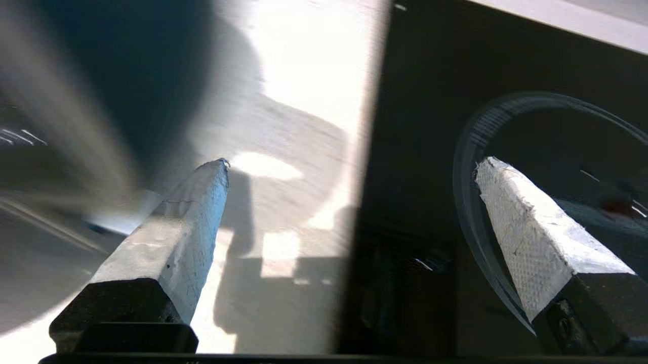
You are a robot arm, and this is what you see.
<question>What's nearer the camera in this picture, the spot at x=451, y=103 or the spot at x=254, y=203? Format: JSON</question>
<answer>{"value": "spot at x=254, y=203"}</answer>
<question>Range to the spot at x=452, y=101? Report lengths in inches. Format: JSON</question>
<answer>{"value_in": 8.6}</answer>
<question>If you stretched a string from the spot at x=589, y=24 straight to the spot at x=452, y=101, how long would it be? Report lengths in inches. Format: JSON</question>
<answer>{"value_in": 7.4}</answer>
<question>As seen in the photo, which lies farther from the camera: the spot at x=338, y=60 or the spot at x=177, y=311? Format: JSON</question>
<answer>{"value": "spot at x=338, y=60"}</answer>
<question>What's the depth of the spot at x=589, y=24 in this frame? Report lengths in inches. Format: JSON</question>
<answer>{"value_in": 11.4}</answer>
